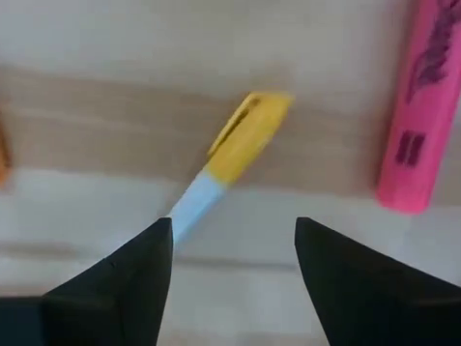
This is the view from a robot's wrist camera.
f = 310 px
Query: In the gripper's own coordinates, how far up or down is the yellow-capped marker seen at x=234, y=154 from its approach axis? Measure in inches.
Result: up: 0.9 in
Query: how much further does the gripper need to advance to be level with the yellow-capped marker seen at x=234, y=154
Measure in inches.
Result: 0.5 in
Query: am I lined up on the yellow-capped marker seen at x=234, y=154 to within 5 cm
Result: yes
